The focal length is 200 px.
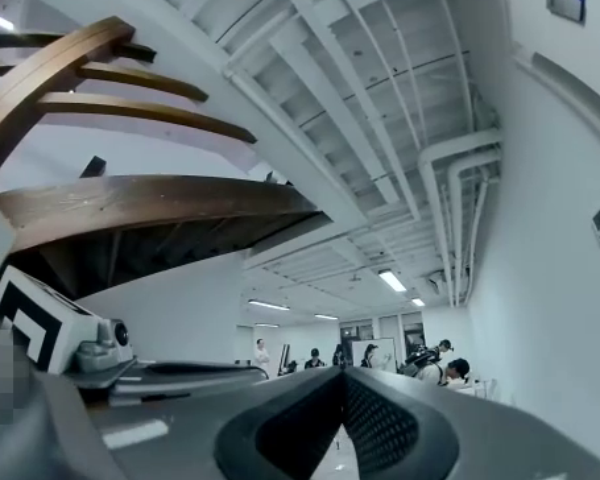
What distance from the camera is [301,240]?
80.48 inches

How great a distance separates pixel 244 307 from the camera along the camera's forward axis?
352.4 cm

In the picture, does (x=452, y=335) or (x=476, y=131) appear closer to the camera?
(x=476, y=131)

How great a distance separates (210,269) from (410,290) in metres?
2.80

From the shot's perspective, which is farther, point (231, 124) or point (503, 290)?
point (503, 290)

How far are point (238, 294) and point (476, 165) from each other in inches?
99.42

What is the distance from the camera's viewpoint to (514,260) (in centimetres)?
87.3

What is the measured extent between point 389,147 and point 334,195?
56.9 centimetres

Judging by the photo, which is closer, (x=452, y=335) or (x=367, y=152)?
(x=367, y=152)

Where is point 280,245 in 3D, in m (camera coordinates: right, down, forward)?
(-0.211, 0.061, 2.147)

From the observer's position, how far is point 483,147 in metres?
0.85

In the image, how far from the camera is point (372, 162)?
44.19 inches

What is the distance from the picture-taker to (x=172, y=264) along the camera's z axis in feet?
5.63

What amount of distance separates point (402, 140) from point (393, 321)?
127.01 inches

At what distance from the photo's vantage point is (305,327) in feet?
12.22

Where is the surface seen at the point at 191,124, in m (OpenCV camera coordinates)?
(-0.493, -0.516, 0.827)

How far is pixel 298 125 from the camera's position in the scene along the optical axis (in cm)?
125.1
